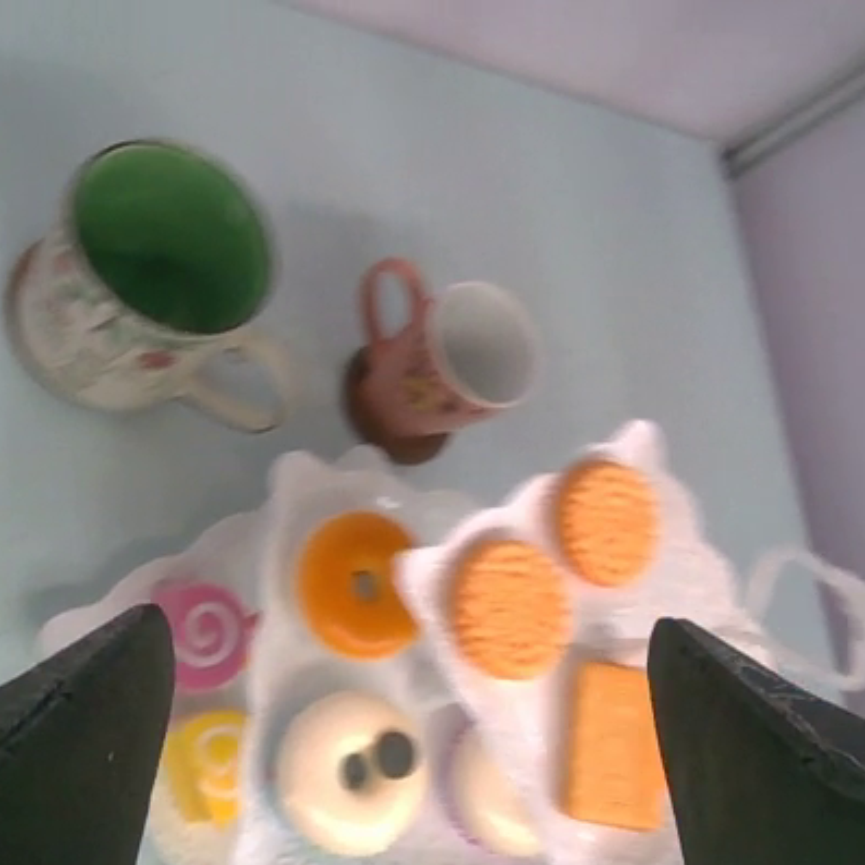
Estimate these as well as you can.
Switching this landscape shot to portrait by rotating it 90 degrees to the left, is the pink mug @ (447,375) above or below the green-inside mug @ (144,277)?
above

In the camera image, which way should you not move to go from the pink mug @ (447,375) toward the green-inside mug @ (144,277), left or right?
right

